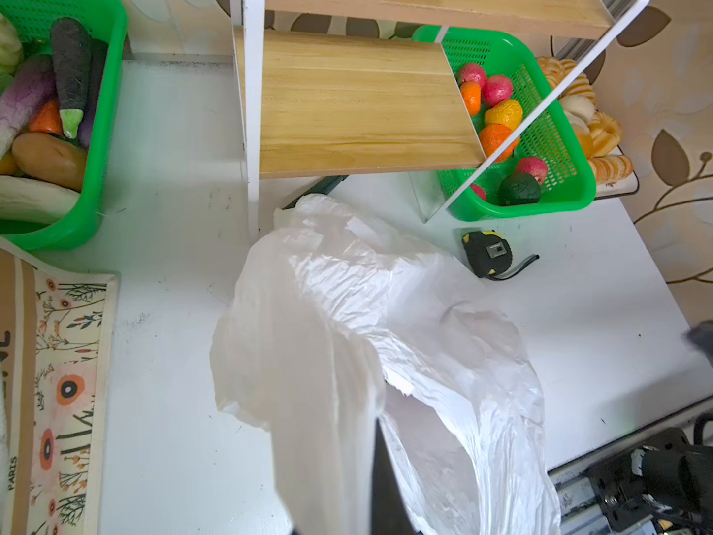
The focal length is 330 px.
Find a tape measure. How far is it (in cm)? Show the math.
Position in the image: (489, 252)
Opposite edges: (484, 278), (505, 239)
Apparent size = sqrt((505 - 484)**2 + (278 - 239)**2) = 44 px
Actual size ~ 7.1 cm
Depth = focal length * actual size / apparent size = 330 * 7.1 / 44 = 53.2 cm
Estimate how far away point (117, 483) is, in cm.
34.2
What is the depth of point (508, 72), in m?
0.689
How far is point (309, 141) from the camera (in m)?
0.365
